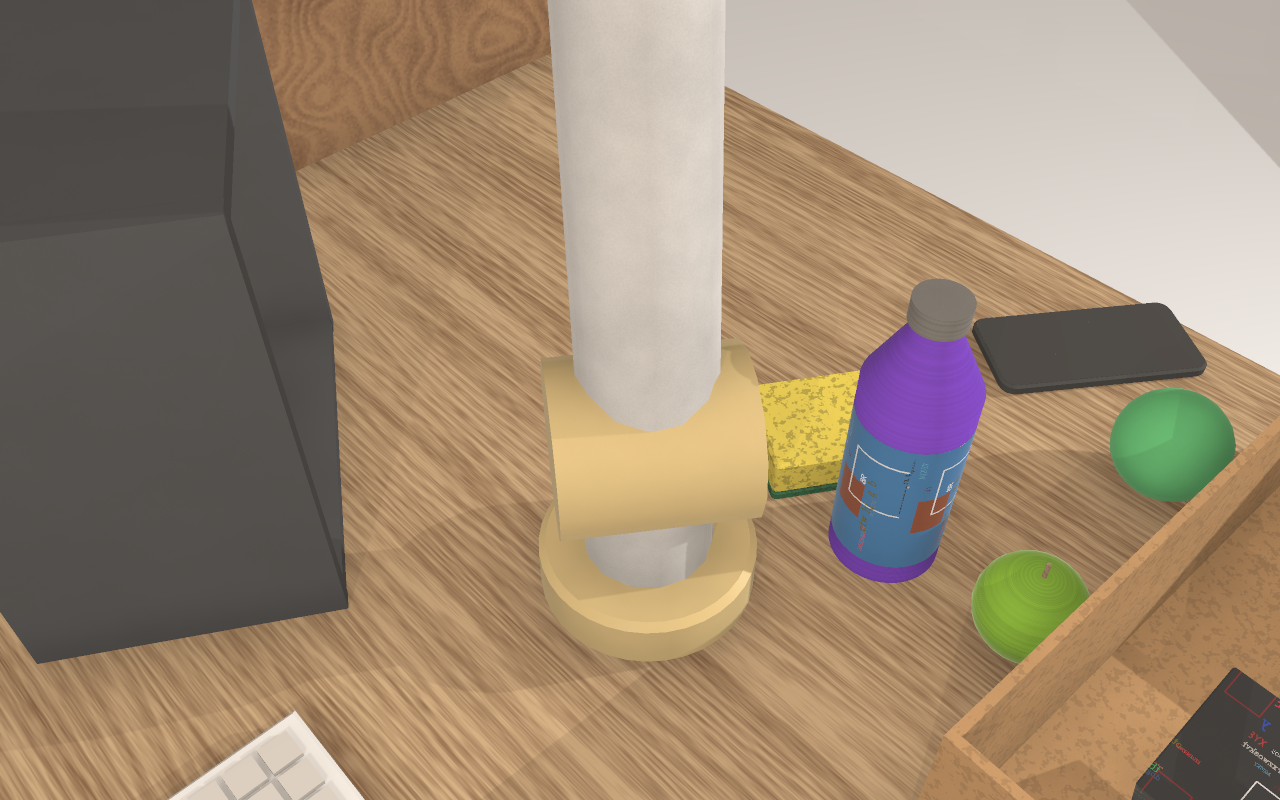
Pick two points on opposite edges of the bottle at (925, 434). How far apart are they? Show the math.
True size ≈ 6.0 cm
Edge pixels: (852, 412), (969, 448)
Apparent size = √((969 − 852)² + (448 − 412)²) = 122 px
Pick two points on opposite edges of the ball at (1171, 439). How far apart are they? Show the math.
True size ≈ 6.4 cm
Edge pixels: (1127, 482), (1212, 401)
Apparent size = √((1212 − 1127)² + (482 − 401)²) = 117 px
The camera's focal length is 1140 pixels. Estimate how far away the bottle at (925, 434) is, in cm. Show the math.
Depth = focal length × true size ÷ apparent size = 1140 × 6.0 ÷ 122 = 56.1 cm
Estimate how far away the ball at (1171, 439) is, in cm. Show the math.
Depth = focal length × true size ÷ apparent size = 1140 × 6.4 ÷ 117 = 62.4 cm
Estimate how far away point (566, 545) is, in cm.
61.4
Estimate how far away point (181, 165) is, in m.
0.459
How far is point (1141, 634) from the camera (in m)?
0.614
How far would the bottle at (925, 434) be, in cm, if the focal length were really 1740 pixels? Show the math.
Depth = focal length × true size ÷ apparent size = 1740 × 6.0 ÷ 122 = 85.6 cm
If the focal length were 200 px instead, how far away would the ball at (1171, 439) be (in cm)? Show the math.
Depth = focal length × true size ÷ apparent size = 200 × 6.4 ÷ 117 = 10.9 cm
